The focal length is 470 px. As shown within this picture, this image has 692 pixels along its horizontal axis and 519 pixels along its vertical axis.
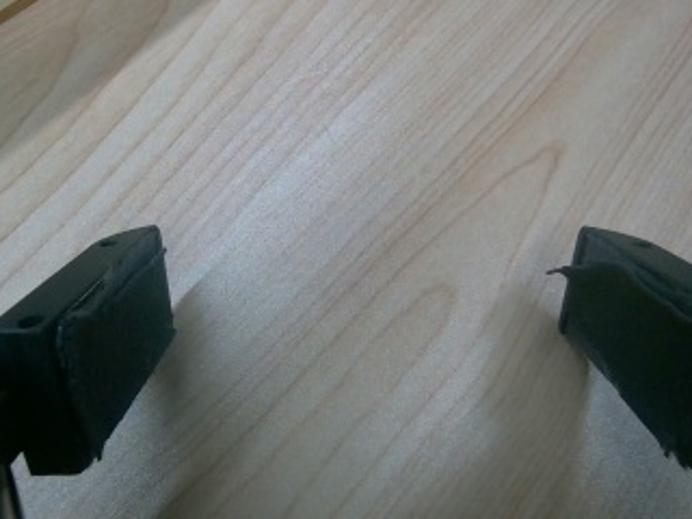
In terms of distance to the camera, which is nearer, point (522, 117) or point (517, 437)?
point (517, 437)

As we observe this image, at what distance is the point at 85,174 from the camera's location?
0.371 feet

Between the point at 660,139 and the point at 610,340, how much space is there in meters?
0.072

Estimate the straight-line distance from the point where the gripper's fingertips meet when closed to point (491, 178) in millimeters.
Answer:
41

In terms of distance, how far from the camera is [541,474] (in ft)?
0.293

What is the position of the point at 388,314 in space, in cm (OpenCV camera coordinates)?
(0.9, 1.2, 10.1)

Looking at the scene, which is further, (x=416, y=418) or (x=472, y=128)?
(x=472, y=128)

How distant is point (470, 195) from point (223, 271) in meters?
0.061

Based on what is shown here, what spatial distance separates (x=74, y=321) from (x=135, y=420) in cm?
4.0

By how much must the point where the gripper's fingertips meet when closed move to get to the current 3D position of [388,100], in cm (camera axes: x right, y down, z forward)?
(0.5, -5.0, 1.2)

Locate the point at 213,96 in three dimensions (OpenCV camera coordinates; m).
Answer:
(-0.036, -0.044, 0.124)

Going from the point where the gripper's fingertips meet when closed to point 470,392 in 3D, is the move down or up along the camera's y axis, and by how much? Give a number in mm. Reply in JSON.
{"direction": "down", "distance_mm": 19}

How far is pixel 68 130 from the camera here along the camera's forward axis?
0.388 ft

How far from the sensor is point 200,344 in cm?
9.7

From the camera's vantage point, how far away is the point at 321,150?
0.118 metres

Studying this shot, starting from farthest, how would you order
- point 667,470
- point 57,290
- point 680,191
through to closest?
1. point 680,191
2. point 667,470
3. point 57,290

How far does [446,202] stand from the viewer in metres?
0.113

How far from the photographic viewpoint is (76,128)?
4.67 inches

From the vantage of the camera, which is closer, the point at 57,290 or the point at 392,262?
the point at 57,290

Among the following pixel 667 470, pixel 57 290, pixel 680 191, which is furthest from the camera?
pixel 680 191

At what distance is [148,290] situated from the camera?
3.08 inches

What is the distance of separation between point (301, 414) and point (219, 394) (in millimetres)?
17

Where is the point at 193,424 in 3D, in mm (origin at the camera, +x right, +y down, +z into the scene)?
(-30, 32, 91)

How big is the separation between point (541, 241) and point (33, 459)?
4.10 inches

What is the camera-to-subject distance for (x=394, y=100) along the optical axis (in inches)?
4.93

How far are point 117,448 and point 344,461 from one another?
44mm

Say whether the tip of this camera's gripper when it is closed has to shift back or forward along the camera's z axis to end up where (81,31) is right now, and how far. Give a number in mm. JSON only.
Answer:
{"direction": "forward", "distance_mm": 19}
